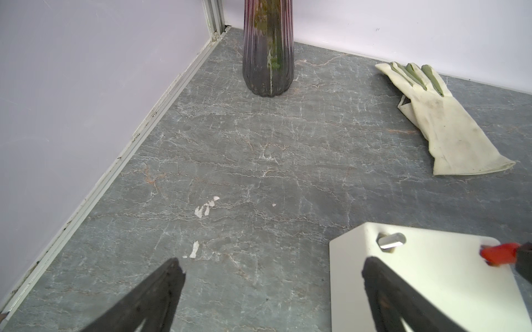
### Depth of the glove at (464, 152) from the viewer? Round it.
approx. 0.31 metres

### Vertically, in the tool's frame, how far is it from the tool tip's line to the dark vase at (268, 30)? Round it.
0.13 metres up

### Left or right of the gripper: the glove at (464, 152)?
right

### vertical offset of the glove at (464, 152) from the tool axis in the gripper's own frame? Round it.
0.04 metres down

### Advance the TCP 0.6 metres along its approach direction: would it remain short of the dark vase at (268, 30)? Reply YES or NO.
NO

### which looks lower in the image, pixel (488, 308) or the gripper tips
pixel (488, 308)

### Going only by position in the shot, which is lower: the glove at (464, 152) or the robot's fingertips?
the robot's fingertips

